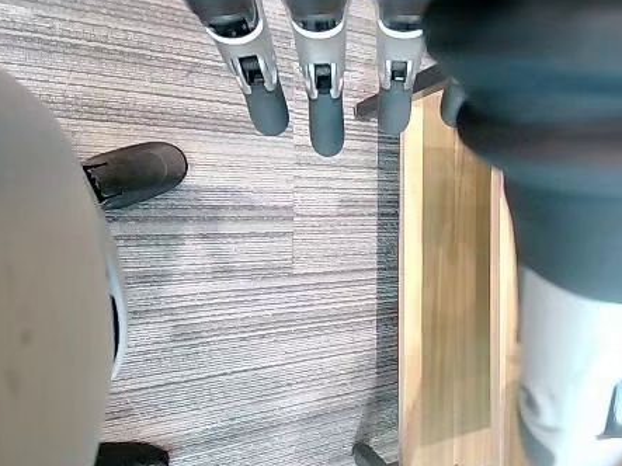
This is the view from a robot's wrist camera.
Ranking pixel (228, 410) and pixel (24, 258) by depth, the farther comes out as pixel (228, 410).
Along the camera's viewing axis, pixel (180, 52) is 51.7 centimetres out.
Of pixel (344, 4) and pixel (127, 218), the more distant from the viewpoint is pixel (127, 218).
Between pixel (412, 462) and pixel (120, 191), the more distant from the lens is pixel (412, 462).
